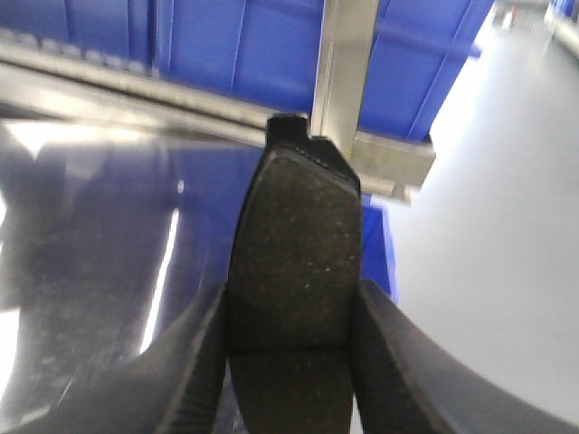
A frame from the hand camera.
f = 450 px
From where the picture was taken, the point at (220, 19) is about 24.9 in away.
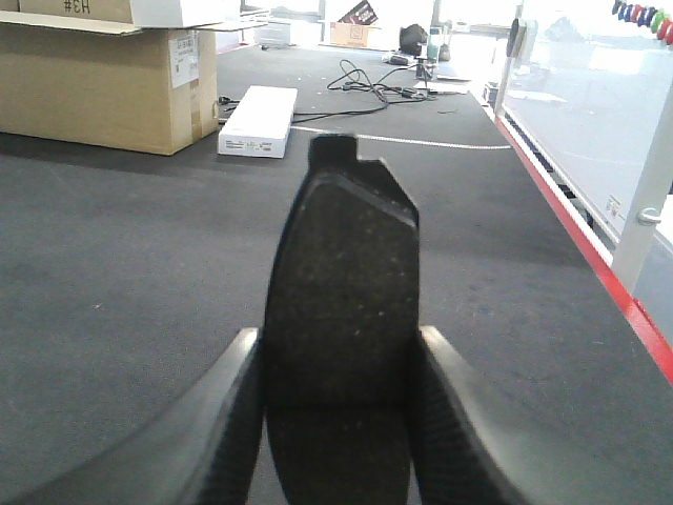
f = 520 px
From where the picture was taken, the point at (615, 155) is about 32.4 in away.
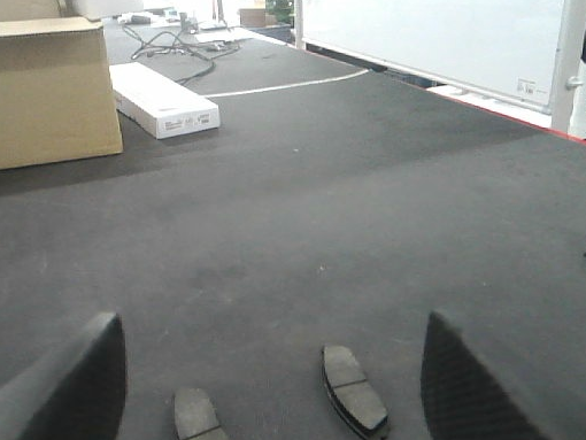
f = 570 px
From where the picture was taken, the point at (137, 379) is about 20.0 in away.
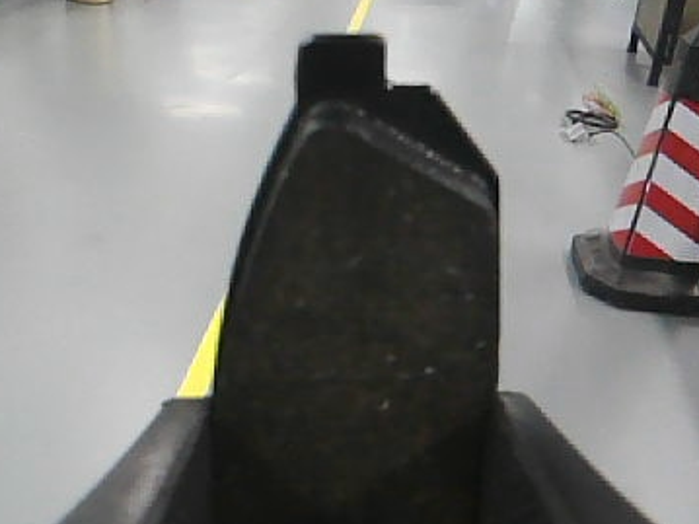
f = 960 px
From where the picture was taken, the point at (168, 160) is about 116.7 in away.
